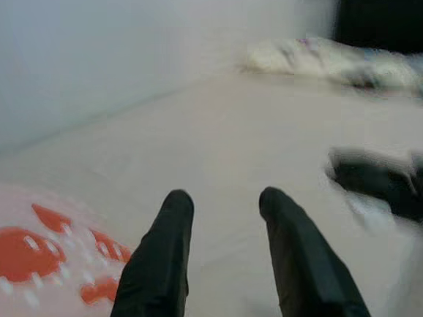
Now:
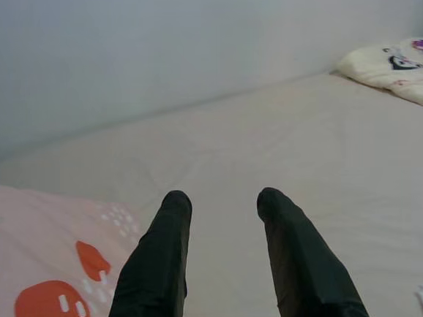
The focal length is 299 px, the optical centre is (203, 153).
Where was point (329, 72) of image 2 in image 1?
[240, 70]
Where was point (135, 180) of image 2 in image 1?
[81, 178]
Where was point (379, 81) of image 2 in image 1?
[279, 67]
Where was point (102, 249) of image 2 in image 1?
[70, 210]
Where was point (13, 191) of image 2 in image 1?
out of view
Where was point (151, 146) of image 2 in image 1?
[90, 148]
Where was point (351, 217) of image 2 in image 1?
[287, 161]
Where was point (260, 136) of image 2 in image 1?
[193, 121]
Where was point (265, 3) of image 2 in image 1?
[171, 8]
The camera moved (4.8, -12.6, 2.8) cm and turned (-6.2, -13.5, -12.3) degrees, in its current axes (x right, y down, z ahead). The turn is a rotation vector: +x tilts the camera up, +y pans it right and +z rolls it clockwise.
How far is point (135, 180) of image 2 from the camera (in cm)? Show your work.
Same point in image 1: (81, 178)
Lens distortion: small
Without the rotation = (81, 178) rotated by (6.2, 13.5, 12.3) degrees = (158, 128)
Parallax in y = 128 - 180 = -52 px
Pixels from centre = 128 - 153 = -25 px
Depth = (focal length * move down - pixels from centre * move ahead) / parallax = (299 * (-12.6) - (-25) * 2.8) / (-52) = (-3767.4 - (-70)) / (-52) = -3697.4 / (-52) = 71.1 cm
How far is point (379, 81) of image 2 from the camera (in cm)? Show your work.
Same point in image 1: (279, 67)
Lens distortion: small
Without the rotation = (279, 67) rotated by (6.2, 13.5, 12.3) degrees = (388, 49)
Parallax in y = 49 - 81 = -32 px
Pixels from centre = 49 - 153 = -104 px
Depth = (focal length * move down - pixels from centre * move ahead) / parallax = (299 * (-12.6) - (-104) * 2.8) / (-32) = (-3767.4 - (-291.2)) / (-32) = -3476.2 / (-32) = 108.6 cm
